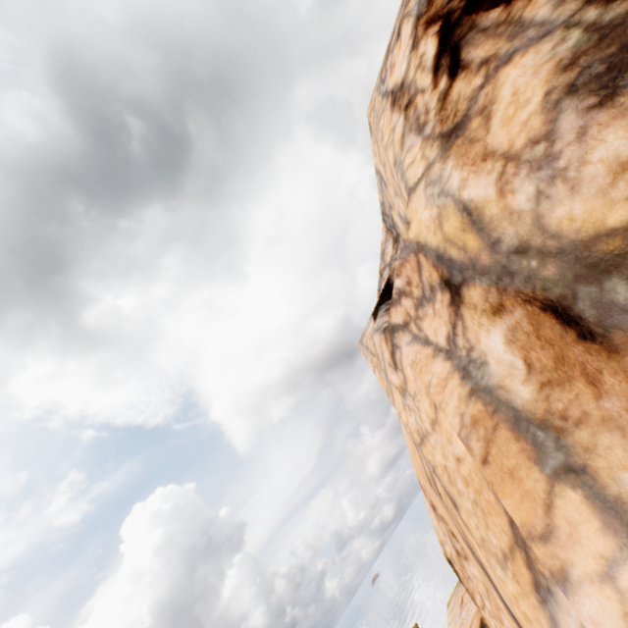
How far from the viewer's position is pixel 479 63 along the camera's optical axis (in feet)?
8.18

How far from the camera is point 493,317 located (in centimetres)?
259

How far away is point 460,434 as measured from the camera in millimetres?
2877

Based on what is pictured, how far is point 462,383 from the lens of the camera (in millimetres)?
2986

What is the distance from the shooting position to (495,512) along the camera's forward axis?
280cm

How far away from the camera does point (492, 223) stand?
7.73 feet

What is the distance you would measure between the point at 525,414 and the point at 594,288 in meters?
1.04

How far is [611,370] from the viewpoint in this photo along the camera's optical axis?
1.84 meters

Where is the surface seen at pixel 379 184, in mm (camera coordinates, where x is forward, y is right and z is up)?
(7305, 1518, 3002)

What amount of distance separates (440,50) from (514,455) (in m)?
3.68

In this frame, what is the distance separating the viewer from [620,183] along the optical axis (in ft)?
5.00

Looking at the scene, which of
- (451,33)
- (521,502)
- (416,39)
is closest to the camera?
(521,502)

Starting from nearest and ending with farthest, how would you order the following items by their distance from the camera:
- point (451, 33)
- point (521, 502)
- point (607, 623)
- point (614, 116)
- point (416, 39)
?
point (614, 116) → point (607, 623) → point (521, 502) → point (451, 33) → point (416, 39)

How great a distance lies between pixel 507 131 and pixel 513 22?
0.99 m

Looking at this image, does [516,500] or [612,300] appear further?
[516,500]

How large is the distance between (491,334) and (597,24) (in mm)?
2036

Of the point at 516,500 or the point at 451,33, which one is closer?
the point at 516,500

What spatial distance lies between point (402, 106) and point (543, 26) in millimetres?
1694

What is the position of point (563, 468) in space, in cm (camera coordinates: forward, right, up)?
(203, 162, -100)

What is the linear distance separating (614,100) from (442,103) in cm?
161

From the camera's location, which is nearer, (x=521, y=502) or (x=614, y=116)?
(x=614, y=116)

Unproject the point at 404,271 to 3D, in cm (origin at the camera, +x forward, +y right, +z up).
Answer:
(369, 107, 50)

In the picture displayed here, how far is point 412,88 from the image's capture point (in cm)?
345
